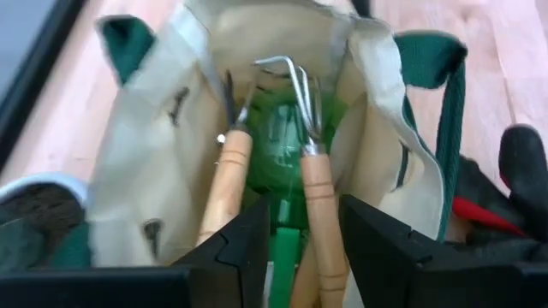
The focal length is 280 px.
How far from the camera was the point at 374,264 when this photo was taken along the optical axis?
0.075 meters

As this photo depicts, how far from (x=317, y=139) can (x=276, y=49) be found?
0.063m

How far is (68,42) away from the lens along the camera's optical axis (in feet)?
1.095

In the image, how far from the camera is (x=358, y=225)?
0.279ft

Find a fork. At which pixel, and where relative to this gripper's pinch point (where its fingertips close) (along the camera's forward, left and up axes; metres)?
(318, 191), offset (0.037, -0.012, 0.001)

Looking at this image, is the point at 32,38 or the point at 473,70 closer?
the point at 473,70

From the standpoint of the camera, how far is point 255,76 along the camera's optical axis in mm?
184

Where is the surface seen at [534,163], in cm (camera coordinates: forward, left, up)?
(16.4, -15.5, -0.4)

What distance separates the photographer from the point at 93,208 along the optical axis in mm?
108

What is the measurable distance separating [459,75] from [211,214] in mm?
141

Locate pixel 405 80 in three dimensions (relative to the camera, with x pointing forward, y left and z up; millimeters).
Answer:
(122, -57, 34)

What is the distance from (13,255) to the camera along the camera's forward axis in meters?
0.148

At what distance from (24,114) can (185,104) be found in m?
0.256

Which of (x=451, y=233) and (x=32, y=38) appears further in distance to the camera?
(x=32, y=38)

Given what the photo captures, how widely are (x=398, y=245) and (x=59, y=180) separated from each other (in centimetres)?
21.0

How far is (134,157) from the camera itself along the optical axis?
5.02 inches

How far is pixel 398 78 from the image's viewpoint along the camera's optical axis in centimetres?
11.9

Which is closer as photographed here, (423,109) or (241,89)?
(241,89)
